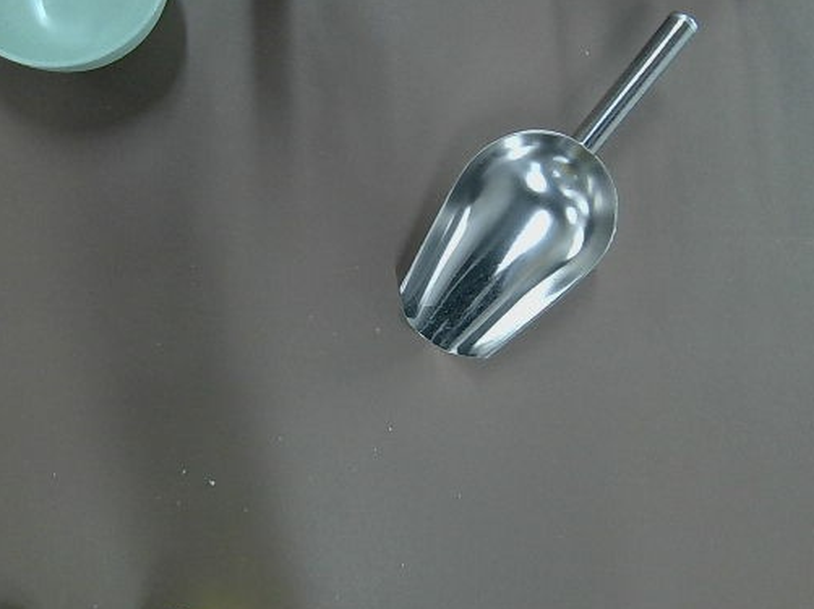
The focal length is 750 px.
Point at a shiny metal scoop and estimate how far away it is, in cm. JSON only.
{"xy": [511, 251], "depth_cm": 45.7}
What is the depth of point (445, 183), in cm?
48.1
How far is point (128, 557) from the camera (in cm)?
47.5
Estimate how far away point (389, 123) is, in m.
0.48
